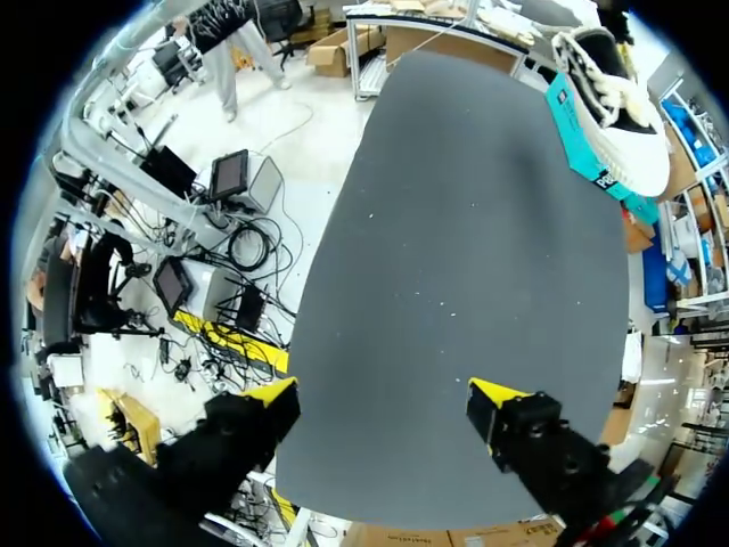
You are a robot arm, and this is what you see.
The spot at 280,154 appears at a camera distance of 1178 millimetres.
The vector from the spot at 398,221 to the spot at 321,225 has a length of 777 millimetres.
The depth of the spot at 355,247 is 348 millimetres.
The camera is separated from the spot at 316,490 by 294 millimetres.
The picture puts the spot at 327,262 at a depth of 346 millimetres.
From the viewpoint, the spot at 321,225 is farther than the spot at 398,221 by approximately 692 millimetres.
